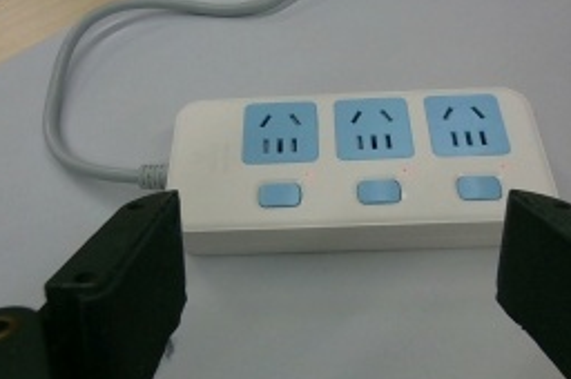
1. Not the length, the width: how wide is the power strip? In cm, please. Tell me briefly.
roughly 7.2 cm
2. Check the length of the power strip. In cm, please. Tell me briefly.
Probably 16.3 cm.
